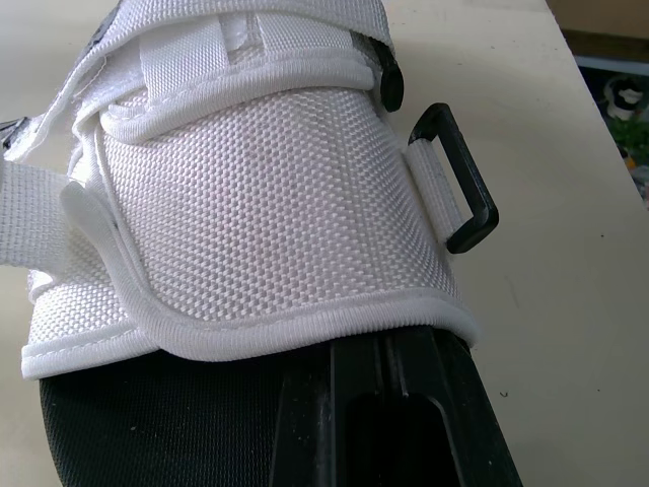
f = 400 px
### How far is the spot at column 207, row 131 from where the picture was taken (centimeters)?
The spot at column 207, row 131 has a depth from the camera of 8 cm.

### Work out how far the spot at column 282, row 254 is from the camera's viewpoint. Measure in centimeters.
In camera coordinates, the spot at column 282, row 254 has a depth of 7 cm.

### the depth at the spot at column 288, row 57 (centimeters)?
The spot at column 288, row 57 sits 8 cm from the camera.

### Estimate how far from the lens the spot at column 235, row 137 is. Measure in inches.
Looking through the camera, the spot at column 235, row 137 is about 3 in away.

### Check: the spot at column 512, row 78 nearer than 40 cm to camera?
Yes.

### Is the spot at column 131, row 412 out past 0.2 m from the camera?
No.

